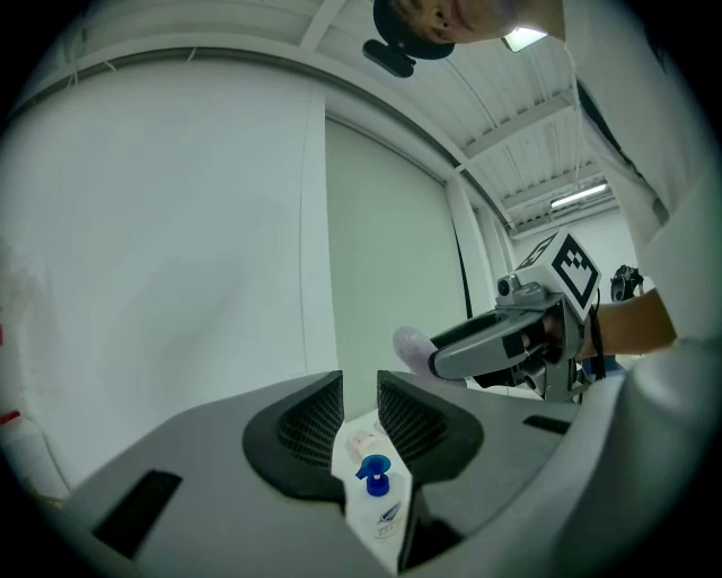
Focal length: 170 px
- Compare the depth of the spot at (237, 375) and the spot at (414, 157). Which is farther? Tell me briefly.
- The spot at (414, 157), by depth.
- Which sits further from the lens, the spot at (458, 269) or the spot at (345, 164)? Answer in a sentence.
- The spot at (458, 269) is further away.
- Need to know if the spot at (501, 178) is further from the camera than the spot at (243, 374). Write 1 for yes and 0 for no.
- 1
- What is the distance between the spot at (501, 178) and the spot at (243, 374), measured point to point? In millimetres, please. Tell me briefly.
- ~3173mm
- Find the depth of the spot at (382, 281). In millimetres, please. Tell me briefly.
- Looks like 886mm.
